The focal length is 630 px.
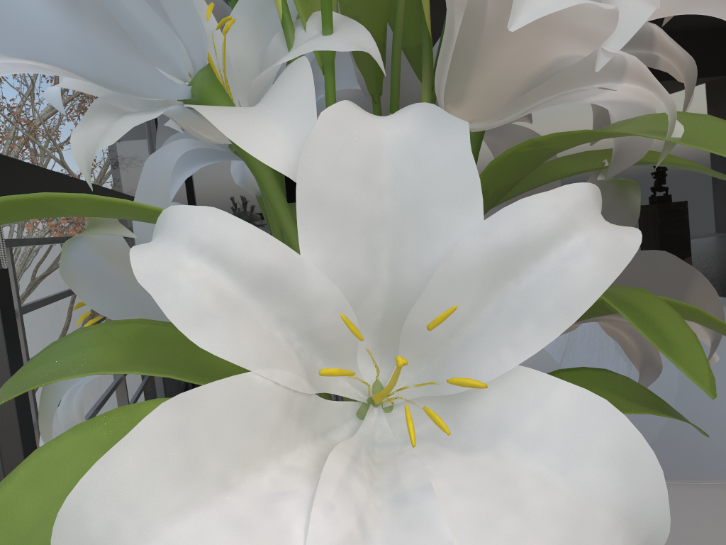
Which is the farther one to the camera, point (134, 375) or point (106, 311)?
point (134, 375)

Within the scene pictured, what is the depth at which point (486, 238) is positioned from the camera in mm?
223

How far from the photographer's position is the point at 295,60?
29cm

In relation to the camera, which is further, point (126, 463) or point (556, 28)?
point (556, 28)

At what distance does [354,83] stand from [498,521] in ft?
1.36

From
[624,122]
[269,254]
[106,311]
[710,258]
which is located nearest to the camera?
[269,254]

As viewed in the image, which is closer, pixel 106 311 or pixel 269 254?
pixel 269 254

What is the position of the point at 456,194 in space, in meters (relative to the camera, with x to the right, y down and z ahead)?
(0.04, -0.03, 0.24)

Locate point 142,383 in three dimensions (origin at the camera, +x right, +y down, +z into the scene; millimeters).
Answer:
(-1277, 678, 3635)

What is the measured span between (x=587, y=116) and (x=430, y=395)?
162 inches

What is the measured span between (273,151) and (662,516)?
0.20 m

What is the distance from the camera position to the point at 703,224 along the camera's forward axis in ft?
13.8

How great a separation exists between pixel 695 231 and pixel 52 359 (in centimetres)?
455

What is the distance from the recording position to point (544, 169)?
407mm

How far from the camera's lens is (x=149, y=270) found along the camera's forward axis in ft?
0.71

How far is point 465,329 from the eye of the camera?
0.24 meters

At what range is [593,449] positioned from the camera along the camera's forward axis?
0.21m

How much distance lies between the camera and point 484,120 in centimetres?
28

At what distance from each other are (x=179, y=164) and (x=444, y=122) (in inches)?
9.7

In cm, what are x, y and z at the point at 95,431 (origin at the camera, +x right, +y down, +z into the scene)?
(-10, 6, 24)

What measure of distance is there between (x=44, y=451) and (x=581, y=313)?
0.20 m

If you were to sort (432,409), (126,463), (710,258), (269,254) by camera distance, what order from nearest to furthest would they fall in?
(126,463) → (269,254) → (432,409) → (710,258)

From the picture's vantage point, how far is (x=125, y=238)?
157 inches
